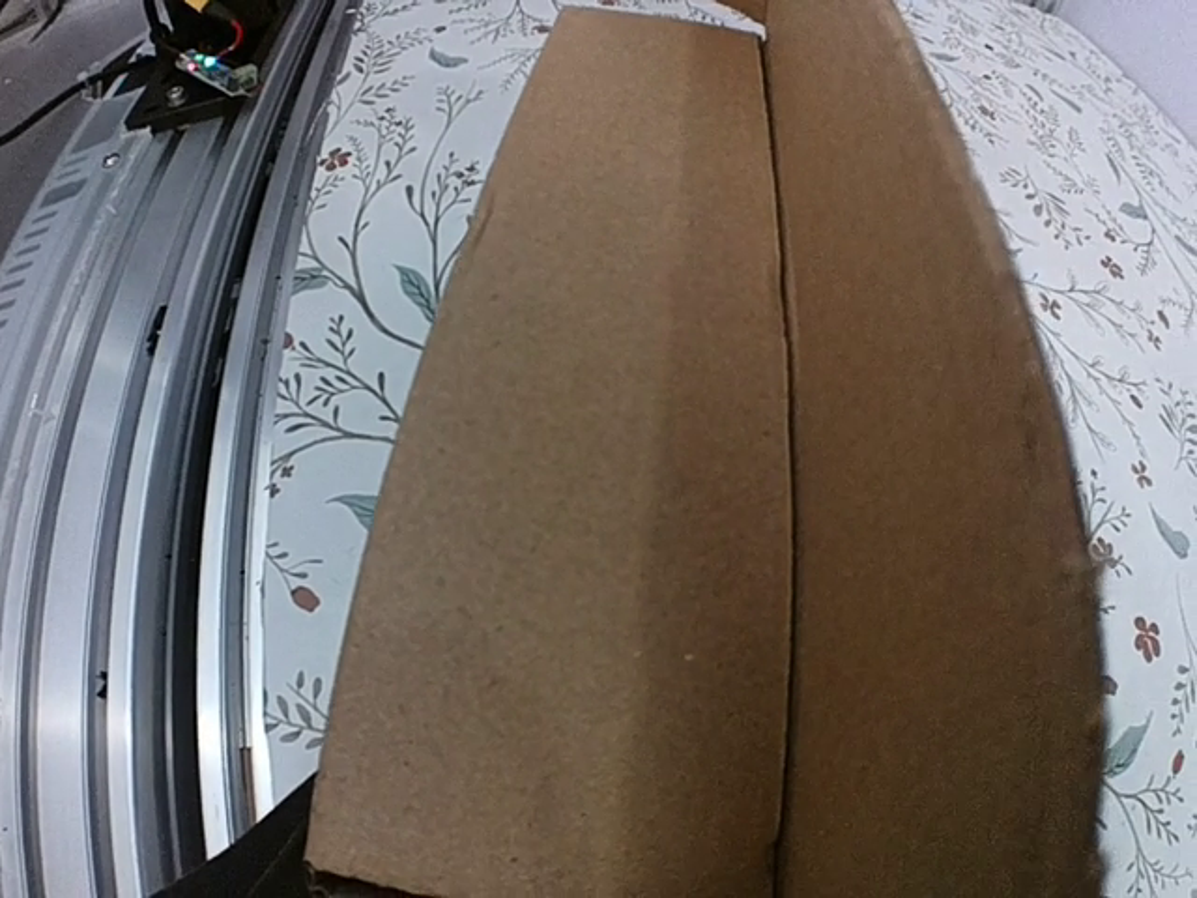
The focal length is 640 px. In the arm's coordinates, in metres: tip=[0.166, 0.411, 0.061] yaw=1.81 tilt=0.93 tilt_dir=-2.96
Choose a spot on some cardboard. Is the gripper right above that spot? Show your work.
Cardboard: at (724, 607)
Spot straight below the gripper: (608, 774)
Offset right in the picture: about 0.011 m
Offset up in the picture: about 0.018 m
Picture right, in the arm's axes = (cos(yaw), sin(yaw)) = (cos(1.81), sin(1.81)) = (-0.237, 0.972)
Picture up, in the arm's axes = (-sin(yaw), cos(yaw)) = (-0.972, -0.237)
Move = offset right * picture right + offset up * picture up = 0.011 * (-0.237, 0.972) + 0.018 * (-0.972, -0.237) = (-0.020, 0.006) m
New position = tip + move = (0.166, 0.411) + (-0.020, 0.006) = (0.146, 0.417) m
Length of the move = sqrt((-0.020)^2 + 0.006^2) = 0.021 m
Lined up (within 0.02 m)? 0.021 >= 0.02, so no
